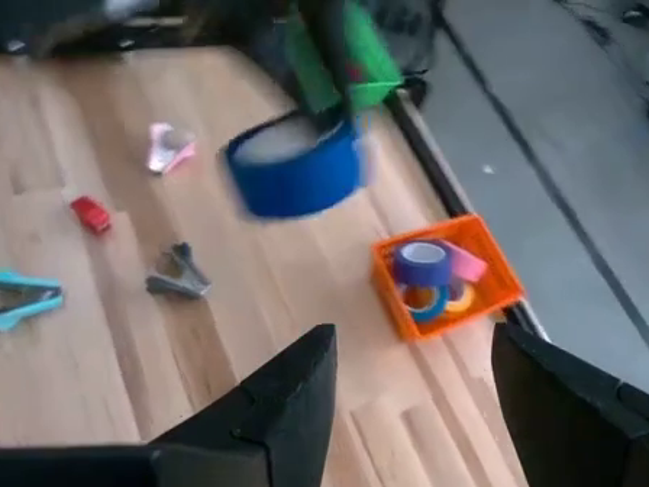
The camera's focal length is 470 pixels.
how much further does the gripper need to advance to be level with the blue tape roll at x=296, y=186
9.7 centimeters
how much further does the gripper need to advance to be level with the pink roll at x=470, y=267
39.8 centimeters
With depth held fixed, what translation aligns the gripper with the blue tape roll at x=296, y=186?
4.4 centimeters left / 1.7 centimeters up
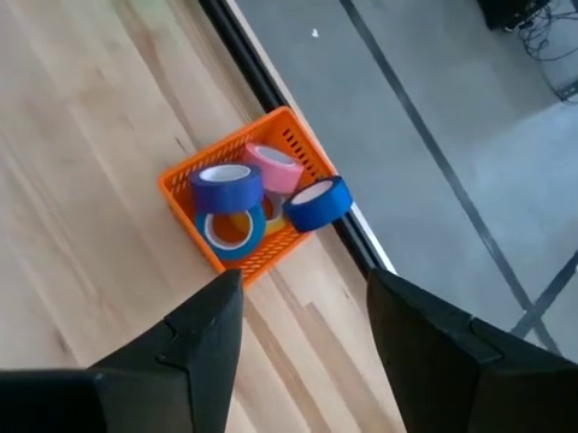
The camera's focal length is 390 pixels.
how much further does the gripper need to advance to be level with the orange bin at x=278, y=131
30.0 centimeters
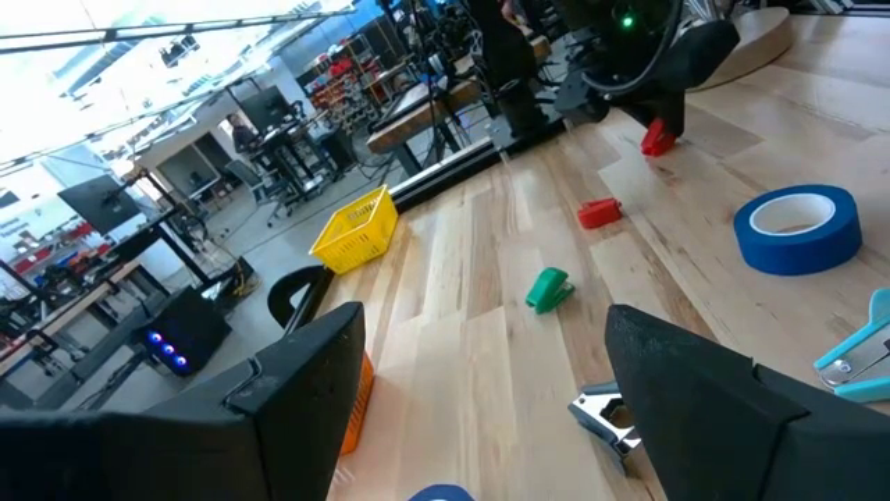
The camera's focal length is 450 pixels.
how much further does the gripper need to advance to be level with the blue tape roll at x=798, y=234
14.3 centimeters
